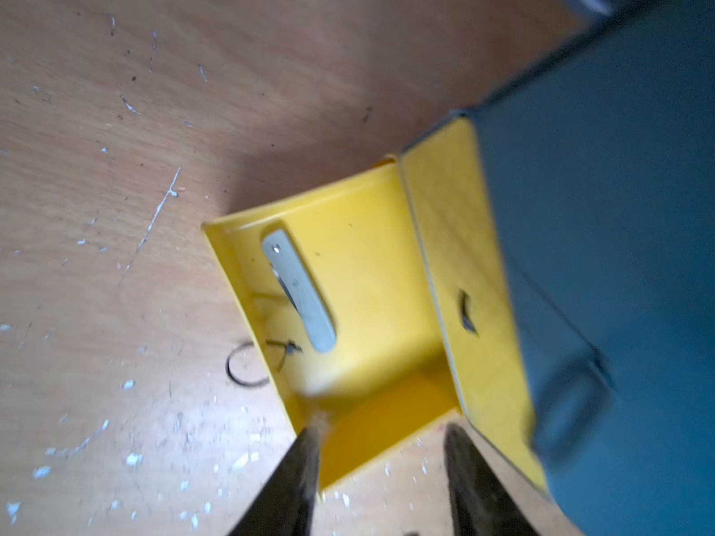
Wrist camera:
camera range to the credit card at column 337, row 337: not in this picture
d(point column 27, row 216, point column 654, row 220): 0.309 meters
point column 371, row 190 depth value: 0.262 meters
